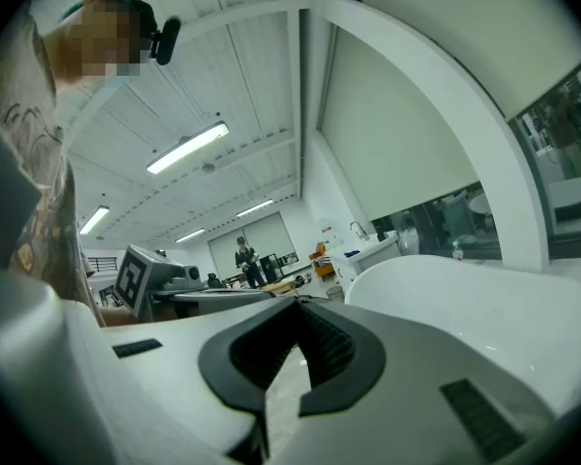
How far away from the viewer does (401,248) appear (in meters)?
1.495

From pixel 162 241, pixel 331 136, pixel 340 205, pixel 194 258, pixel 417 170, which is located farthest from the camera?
pixel 194 258

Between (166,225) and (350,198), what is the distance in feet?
16.004

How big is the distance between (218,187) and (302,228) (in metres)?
3.090

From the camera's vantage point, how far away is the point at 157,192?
2.378 metres

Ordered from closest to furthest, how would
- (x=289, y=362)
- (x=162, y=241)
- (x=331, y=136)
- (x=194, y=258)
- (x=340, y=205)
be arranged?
1. (x=289, y=362)
2. (x=331, y=136)
3. (x=340, y=205)
4. (x=162, y=241)
5. (x=194, y=258)

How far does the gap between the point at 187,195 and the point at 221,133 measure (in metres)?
2.139

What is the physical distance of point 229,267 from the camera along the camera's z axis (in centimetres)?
549.7

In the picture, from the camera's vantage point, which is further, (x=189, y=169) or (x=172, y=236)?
(x=172, y=236)

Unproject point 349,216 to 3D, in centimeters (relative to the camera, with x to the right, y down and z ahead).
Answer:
(79.9, -20.9, 201.0)

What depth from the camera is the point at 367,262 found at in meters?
1.166

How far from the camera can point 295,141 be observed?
7.921ft

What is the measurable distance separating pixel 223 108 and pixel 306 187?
3.002m

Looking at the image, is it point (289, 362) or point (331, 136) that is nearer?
point (289, 362)

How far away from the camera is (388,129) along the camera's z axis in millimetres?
898

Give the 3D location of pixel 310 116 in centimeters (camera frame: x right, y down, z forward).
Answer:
(26.9, -158.1, 177.1)

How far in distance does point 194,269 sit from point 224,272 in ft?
19.586

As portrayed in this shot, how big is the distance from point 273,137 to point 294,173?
6.179 ft

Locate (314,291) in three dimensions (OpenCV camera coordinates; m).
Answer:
(0.493, 1.230, 3.122)

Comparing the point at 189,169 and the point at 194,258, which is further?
the point at 194,258

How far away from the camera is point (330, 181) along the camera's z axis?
7.114 ft

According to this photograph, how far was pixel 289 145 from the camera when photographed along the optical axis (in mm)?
2825

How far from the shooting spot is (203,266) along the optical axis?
17.132 ft
